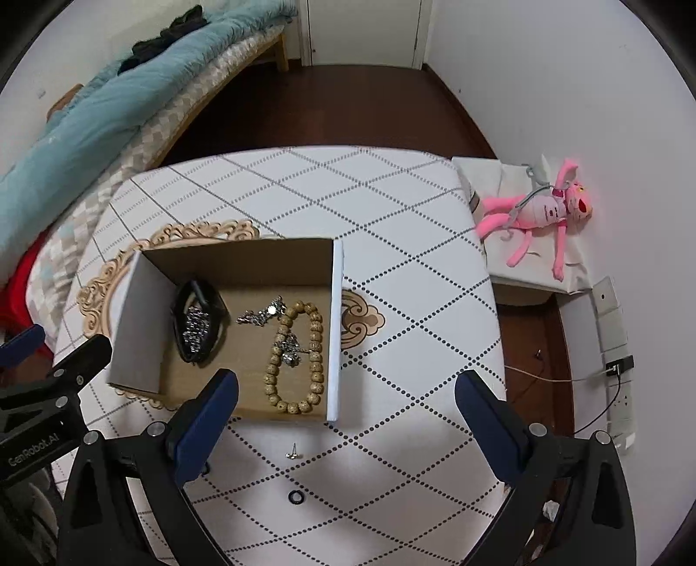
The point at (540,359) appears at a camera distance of 632 mm.
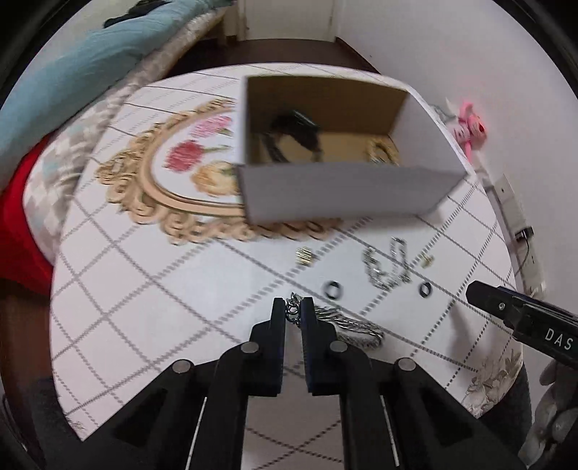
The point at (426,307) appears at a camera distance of 158 mm.
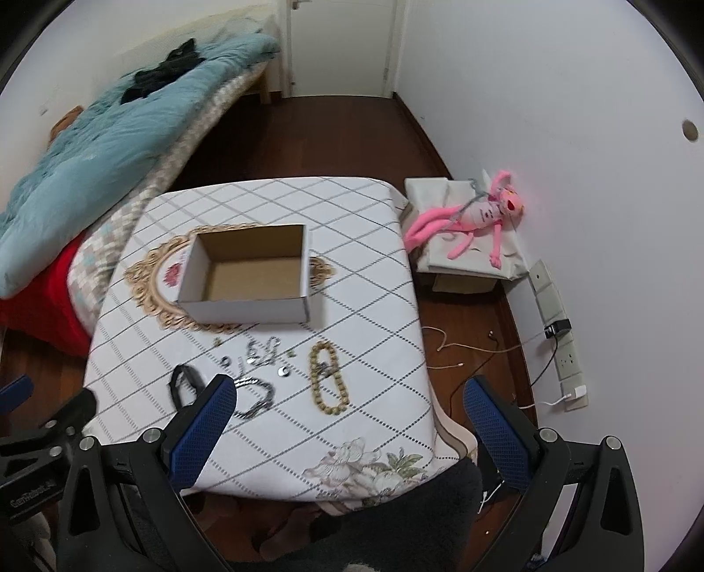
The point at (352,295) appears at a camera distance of 397 mm.
